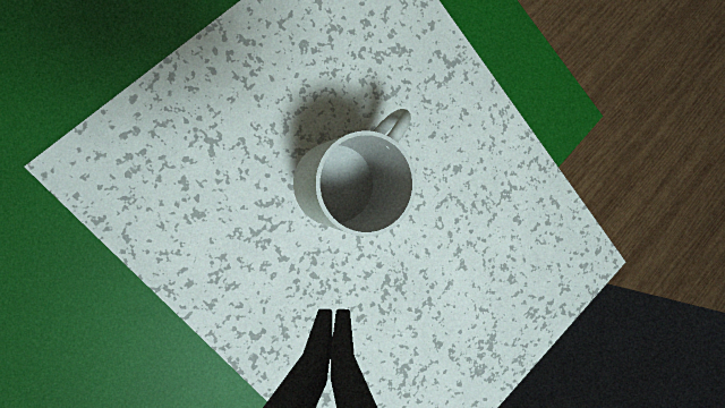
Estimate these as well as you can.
Could you estimate how far the mug at [359, 179] is from the camera in meters?
0.439 meters
Need depth of point [668, 59] from the camera. Use meters.
1.634 meters
At what distance from the camera does point [43, 329] appear in meters?
0.375 meters
Camera-to-point [147, 3] range in meters?
0.388 meters
